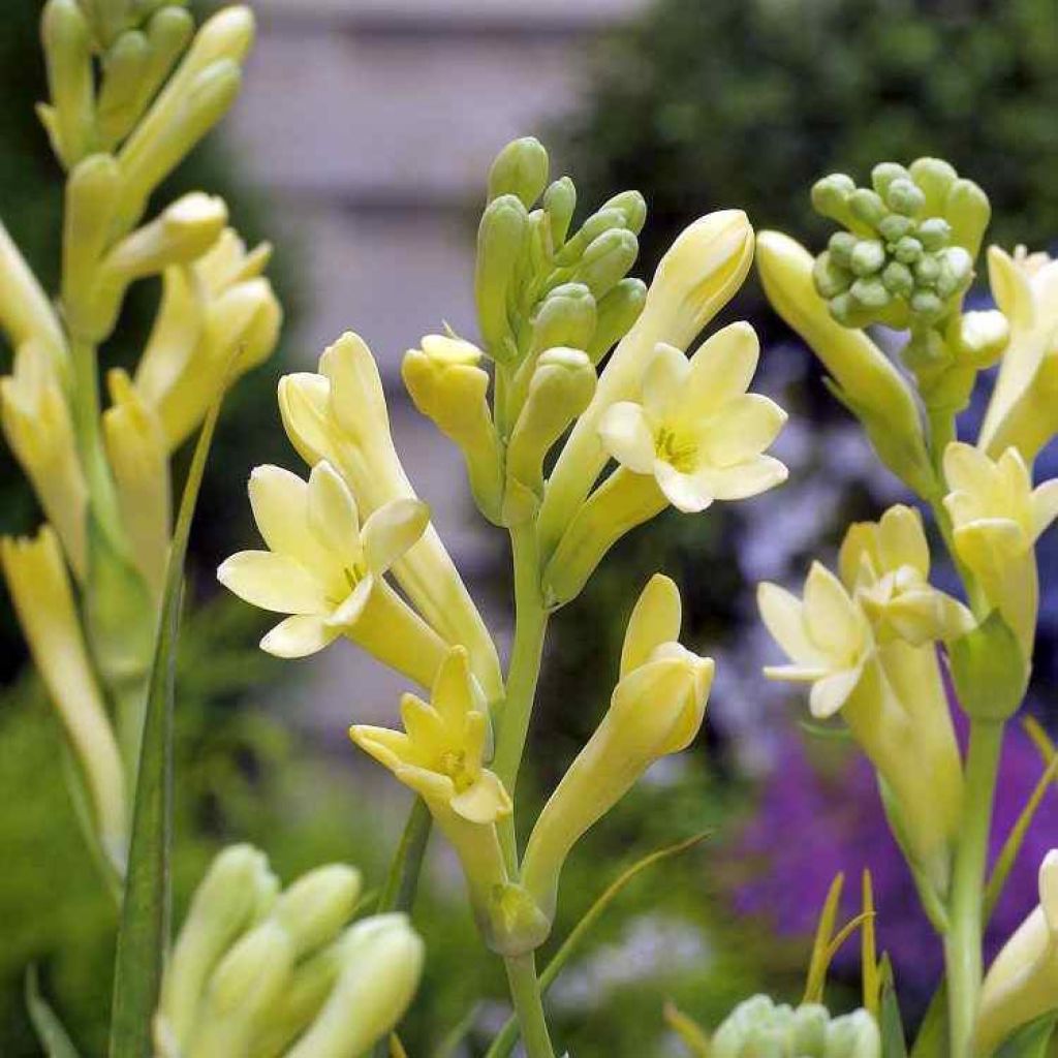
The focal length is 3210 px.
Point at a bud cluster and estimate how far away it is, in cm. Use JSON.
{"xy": [898, 243], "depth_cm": 55.0}
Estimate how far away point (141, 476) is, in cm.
70.3
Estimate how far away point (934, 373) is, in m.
0.57
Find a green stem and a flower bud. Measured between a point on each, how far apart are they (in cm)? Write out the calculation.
Green stem: at (521, 671), depth ≈ 50.7 cm
Flower bud: at (623, 734), depth ≈ 51.1 cm
Difference across the image ≈ 1.9 cm
Depth difference = 51.1 - 50.7 = 0.4 cm
Distance = √(difference across the image² + depth difference²) = √(1.9² + 0.4²) = 1.9 cm
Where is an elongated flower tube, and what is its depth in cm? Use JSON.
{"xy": [381, 478], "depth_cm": 52.6}
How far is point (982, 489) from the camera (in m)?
0.54
